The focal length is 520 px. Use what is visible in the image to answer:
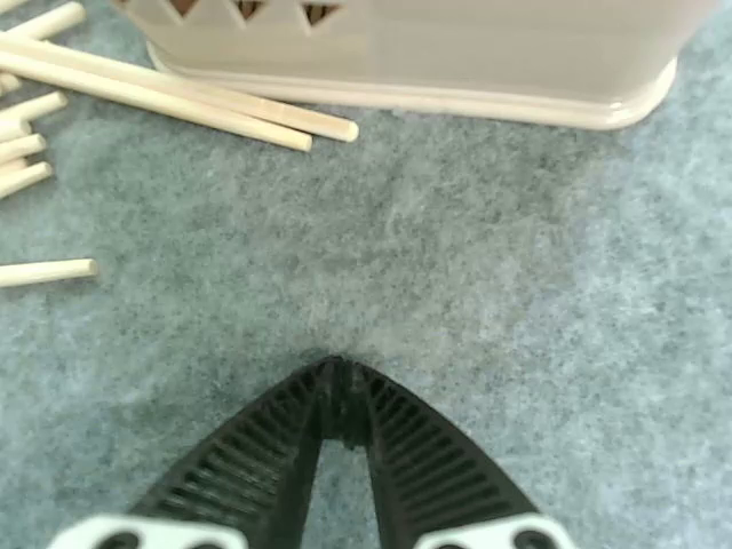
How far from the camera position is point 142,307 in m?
0.14

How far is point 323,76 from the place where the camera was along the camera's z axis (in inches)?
5.55

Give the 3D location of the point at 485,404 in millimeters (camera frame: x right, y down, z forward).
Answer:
(30, 32, 124)

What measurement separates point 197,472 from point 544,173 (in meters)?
0.10

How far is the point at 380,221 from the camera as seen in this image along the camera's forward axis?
0.13m

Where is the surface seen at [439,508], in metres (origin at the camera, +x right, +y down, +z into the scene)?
(0.012, 0.037, 0.082)

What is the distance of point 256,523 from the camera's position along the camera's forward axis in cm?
8.0

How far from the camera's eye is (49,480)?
0.444 feet

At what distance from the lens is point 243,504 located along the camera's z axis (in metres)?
0.08

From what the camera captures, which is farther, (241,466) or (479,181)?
(479,181)

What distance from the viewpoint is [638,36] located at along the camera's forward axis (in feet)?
0.34

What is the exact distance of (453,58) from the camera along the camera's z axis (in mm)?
124

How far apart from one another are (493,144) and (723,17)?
65mm

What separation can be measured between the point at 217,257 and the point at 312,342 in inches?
1.37

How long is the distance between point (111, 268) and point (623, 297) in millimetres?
132

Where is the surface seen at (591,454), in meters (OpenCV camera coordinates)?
(0.053, 0.042, 0.119)

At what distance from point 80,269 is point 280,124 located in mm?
67

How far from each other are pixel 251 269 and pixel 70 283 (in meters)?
0.05

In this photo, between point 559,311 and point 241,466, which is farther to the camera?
point 559,311

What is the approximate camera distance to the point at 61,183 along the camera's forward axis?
0.490 feet
